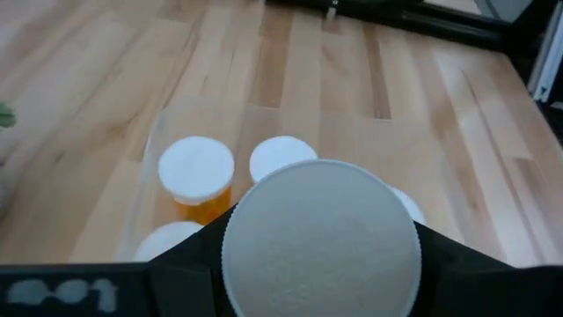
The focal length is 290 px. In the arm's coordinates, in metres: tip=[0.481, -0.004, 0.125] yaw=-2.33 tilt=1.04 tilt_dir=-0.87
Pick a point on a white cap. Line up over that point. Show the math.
White cap: pixel (321, 238)
Where the gripper would land: (267, 294)
Offset right in the image: about -0.007 m, after correcting for the viewing angle (in raw pixels, the point is right of the landing spot)
Offset up in the image: about -0.026 m, after correcting for the viewing angle (in raw pixels, the point is above the landing spot)
Image right, in the arm's axes = (cos(yaw), sin(yaw)) = (cos(-2.33), sin(-2.33)) = (-0.688, -0.725)
Image up, in the arm's axes = (-sin(yaw), cos(yaw)) = (0.725, -0.688)
Move = offset right * image right + offset up * image up = -0.007 * (-0.688, -0.725) + (-0.026) * (0.725, -0.688) = (-0.014, 0.023) m
Target = tip + move = (0.481, -0.004) + (-0.014, 0.023) = (0.467, 0.019) m
Length of the move = sqrt((-0.014)^2 + 0.023^2) = 0.027 m
Already lined up (within 0.02 m)? 0.027 >= 0.02, so no
